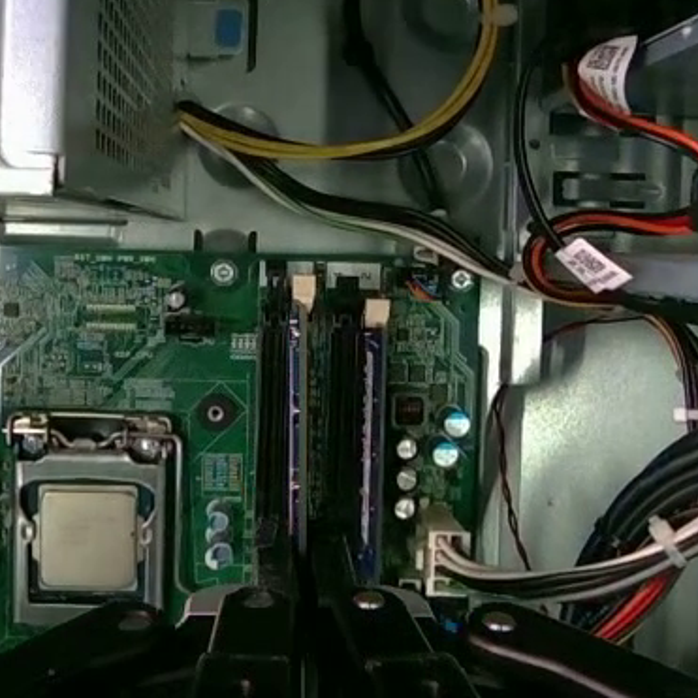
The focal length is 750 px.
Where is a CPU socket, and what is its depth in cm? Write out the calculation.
Position in the image: (95, 495)
Opposite edges: (15, 519), (179, 512)
Apparent size = sqrt((179 - 15)**2 + (519 - 512)**2) = 164 px
Real size ~ 4.9 cm
Depth = focal length * real size / apparent size = 750 * 4.9 / 164 = 22.4 cm
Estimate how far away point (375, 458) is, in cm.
21.7
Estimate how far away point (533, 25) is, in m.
0.231
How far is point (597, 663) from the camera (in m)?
0.088
